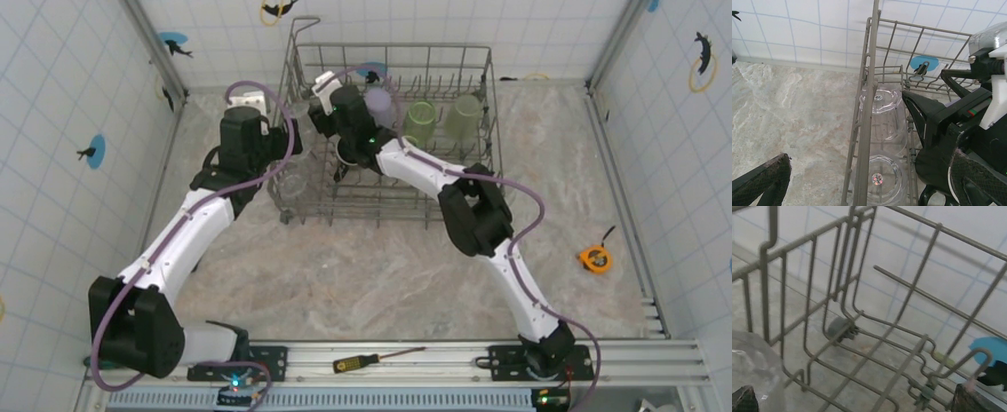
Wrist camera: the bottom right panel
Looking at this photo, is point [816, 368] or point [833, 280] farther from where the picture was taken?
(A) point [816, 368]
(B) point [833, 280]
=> B
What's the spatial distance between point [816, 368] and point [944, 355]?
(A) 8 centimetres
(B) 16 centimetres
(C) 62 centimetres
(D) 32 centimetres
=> B
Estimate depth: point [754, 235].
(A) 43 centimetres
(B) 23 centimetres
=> A
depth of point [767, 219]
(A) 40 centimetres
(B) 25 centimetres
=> A
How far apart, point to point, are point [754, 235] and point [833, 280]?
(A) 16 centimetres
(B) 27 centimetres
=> A
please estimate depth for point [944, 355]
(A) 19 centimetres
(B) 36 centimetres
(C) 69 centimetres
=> B
